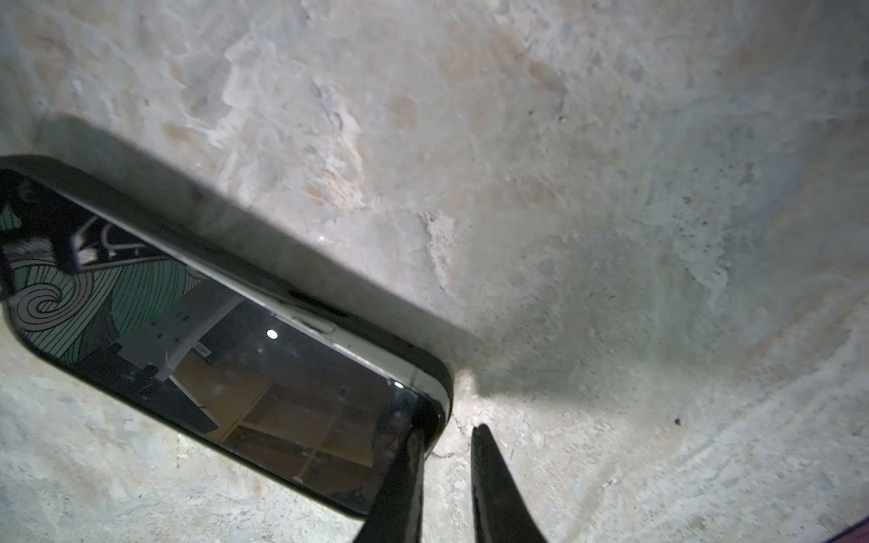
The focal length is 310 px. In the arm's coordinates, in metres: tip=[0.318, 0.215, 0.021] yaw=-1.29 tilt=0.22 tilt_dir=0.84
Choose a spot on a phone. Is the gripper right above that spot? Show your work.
Phone: pixel (269, 374)
Spot straight below the gripper: (448, 403)
Gap right in the picture: about -0.059 m
Gap up in the picture: about 0.013 m
Picture right, in the arm's axes = (cos(yaw), sin(yaw)) = (cos(-1.29), sin(-1.29)) = (0.277, -0.961)
Picture up, in the arm's axes = (-sin(yaw), cos(yaw)) = (0.961, 0.277)
Move = gap right * picture right + gap up * picture up = -0.059 * (0.277, -0.961) + 0.013 * (0.961, 0.277) = (-0.004, 0.060) m
New position = tip + move = (0.318, 0.215) + (-0.004, 0.060) = (0.314, 0.275) m
Distance to move = sqrt((-0.004)^2 + 0.060^2) = 0.060 m
Lined up (within 0.02 m)? 0.060 >= 0.02, so no
